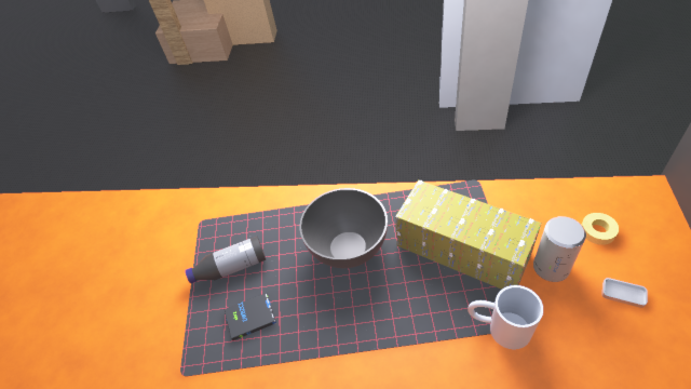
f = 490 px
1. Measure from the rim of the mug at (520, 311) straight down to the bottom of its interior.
Around 9.0cm
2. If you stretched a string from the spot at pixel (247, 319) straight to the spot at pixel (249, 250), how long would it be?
Around 13.5cm
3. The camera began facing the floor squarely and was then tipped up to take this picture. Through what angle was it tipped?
Around 40°
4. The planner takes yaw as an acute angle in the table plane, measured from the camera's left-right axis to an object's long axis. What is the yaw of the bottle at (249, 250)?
Around 22°
